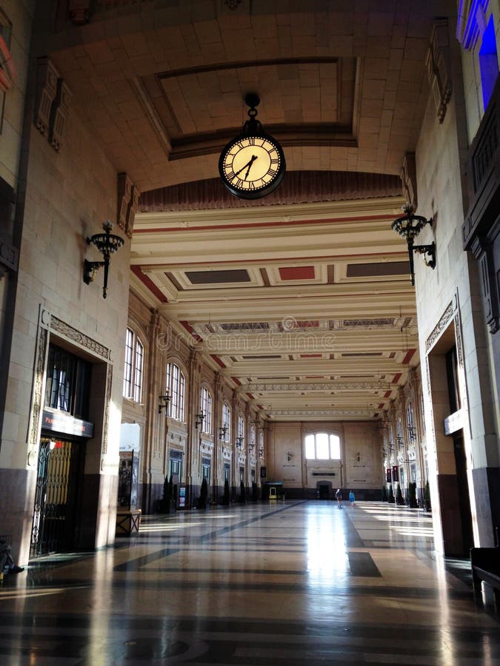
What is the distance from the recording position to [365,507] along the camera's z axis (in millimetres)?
26812

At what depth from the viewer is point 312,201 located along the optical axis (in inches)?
431

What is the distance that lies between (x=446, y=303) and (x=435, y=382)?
66.4 inches

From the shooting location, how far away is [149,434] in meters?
18.6

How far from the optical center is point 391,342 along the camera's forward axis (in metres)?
23.2

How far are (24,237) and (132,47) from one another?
298 centimetres

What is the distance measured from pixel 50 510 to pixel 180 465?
14.5 m

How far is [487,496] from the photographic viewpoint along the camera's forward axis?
5379 mm

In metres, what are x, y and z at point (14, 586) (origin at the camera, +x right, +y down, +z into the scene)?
(-2.31, 2.49, 5.29)

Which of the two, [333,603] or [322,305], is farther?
[322,305]

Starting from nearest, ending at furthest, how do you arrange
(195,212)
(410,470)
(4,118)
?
(4,118) → (195,212) → (410,470)

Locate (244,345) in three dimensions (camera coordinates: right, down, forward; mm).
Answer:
(-261, 538, 23734)

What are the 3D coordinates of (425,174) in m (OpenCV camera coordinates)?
(2.64, -2.39, 8.11)

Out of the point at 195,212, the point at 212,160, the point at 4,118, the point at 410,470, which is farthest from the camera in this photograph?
the point at 410,470

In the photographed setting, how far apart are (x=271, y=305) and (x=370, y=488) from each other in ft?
97.9

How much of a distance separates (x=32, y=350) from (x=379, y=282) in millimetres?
12830

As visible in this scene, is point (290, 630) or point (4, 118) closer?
point (290, 630)

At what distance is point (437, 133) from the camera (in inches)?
286

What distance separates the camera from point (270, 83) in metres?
7.98

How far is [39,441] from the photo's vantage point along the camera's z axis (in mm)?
6719

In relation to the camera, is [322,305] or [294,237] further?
[322,305]

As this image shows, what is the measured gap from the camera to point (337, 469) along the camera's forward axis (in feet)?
145

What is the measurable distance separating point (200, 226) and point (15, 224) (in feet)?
23.3
